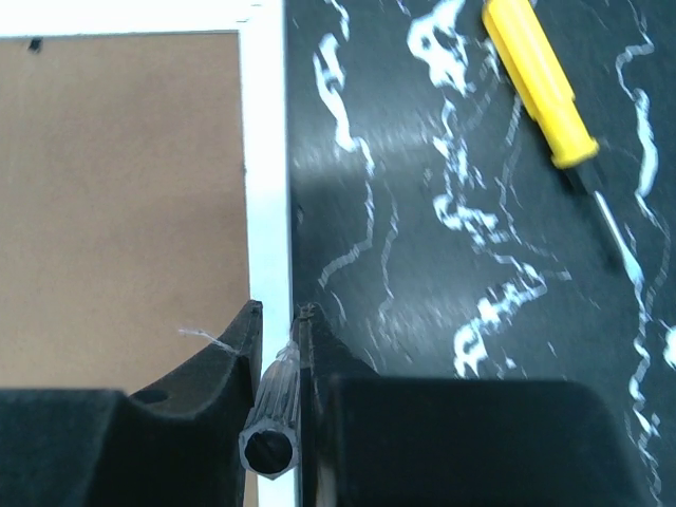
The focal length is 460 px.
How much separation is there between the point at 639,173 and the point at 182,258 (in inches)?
8.91

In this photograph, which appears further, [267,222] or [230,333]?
[267,222]

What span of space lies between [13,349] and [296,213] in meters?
0.153

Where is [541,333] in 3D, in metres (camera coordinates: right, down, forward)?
(0.104, 0.041, 0.241)

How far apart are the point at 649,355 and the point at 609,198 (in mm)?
85

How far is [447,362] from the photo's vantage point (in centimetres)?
24.1

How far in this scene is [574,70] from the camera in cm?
22.3

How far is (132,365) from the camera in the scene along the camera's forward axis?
220 mm

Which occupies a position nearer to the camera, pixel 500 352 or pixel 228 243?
pixel 228 243

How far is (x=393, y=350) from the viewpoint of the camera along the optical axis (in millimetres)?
238

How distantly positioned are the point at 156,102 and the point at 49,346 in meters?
0.129

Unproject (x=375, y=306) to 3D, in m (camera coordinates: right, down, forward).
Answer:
(0.018, 0.027, 0.234)

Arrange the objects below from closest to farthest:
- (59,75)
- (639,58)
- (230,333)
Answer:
(230,333)
(59,75)
(639,58)

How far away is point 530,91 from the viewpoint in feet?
0.696

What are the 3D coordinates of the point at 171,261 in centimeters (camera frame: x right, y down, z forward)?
(-8.1, 0.4, 21.7)

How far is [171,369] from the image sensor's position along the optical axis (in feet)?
0.734

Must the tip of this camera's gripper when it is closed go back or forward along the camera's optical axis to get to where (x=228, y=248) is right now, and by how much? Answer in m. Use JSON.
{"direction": "forward", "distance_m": 0.072}

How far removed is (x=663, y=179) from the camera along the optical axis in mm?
233

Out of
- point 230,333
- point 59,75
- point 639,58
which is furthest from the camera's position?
point 639,58

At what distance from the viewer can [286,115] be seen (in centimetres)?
21.8

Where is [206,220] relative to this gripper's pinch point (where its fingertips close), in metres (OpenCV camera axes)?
(-0.045, -0.035, 0.070)

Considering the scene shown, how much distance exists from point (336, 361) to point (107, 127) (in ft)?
0.577

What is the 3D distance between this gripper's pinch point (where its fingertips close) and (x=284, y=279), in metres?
0.080

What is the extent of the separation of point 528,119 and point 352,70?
0.287 ft

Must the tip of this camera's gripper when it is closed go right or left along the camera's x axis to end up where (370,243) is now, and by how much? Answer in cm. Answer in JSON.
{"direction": "right", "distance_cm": 3.4}

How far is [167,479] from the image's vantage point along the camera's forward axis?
0.167 ft

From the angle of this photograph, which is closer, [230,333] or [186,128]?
[230,333]
